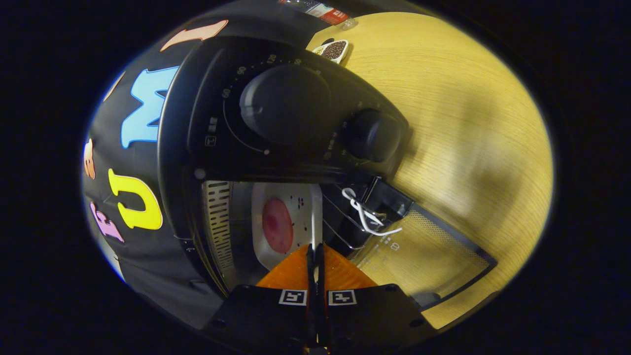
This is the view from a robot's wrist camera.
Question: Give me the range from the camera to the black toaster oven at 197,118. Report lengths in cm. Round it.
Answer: Around 5cm.

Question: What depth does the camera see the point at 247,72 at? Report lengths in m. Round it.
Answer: Around 0.05m.

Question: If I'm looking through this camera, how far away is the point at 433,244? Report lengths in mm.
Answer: Around 117mm.

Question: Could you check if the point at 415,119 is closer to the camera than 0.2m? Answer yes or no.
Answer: Yes.

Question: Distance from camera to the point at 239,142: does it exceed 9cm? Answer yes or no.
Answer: No.

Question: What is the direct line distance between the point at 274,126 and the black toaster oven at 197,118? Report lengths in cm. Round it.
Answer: Around 4cm.

